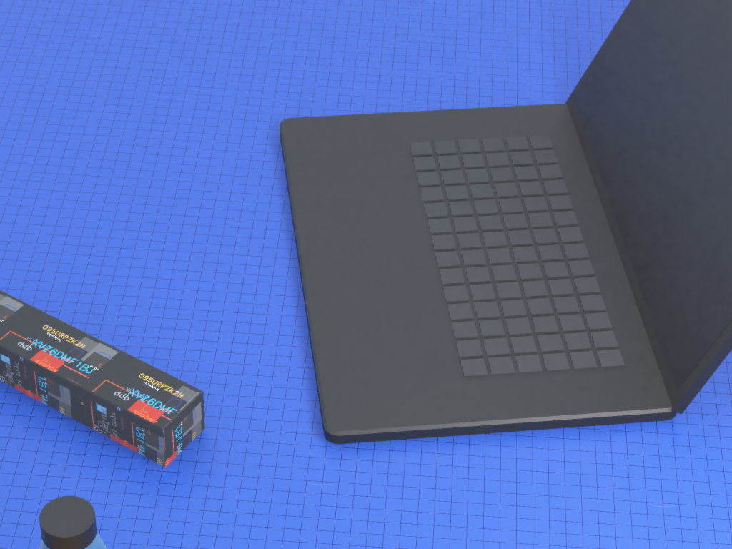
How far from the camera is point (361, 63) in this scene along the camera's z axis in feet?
5.099

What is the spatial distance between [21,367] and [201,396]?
12.7 cm

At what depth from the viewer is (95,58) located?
1.550 metres

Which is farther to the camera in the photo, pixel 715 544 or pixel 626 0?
pixel 626 0

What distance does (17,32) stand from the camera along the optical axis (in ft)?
5.173

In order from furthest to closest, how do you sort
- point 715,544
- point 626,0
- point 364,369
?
point 626,0
point 364,369
point 715,544

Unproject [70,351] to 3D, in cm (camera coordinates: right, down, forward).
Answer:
(-19.6, 5.1, 123.0)

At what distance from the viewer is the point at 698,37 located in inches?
52.43

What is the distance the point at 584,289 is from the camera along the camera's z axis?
132.6cm

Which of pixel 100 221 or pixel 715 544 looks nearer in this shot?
pixel 715 544

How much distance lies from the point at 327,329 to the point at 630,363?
0.687ft

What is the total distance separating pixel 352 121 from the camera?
57.99 inches

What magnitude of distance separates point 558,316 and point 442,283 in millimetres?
87

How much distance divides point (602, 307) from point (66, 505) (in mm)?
459

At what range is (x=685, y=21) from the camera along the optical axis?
1.355m

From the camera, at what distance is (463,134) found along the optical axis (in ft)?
4.802

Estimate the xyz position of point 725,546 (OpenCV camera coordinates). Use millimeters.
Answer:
(225, 171, 1164)
